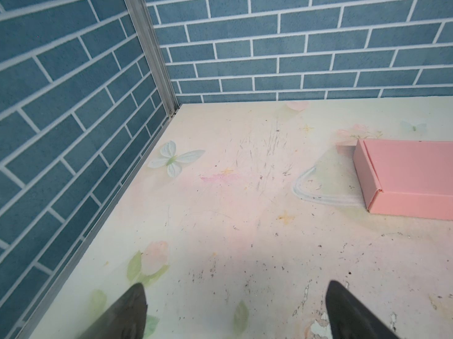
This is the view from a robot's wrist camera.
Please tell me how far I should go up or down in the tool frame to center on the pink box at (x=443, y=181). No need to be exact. You'd move 4 cm down.
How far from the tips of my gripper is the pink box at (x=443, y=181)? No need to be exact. It's 32 cm.
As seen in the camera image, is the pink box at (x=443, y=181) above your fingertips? Yes.
